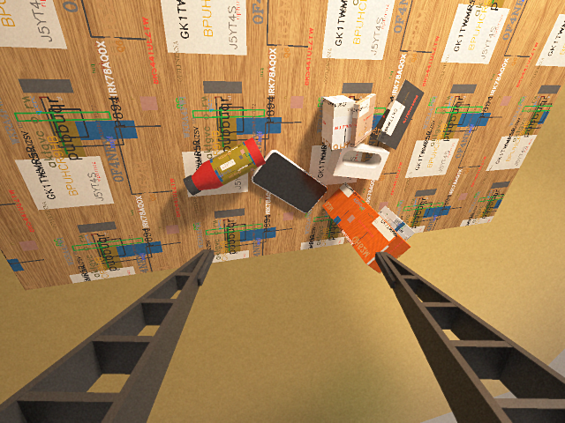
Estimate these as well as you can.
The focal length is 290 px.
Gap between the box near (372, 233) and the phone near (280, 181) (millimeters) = 19
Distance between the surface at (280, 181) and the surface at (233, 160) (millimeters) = 108
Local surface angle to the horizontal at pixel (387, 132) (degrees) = 12
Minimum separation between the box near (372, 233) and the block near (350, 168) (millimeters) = 22
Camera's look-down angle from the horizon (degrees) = 53
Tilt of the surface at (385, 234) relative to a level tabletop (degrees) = 90
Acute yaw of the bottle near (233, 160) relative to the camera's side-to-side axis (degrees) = 23
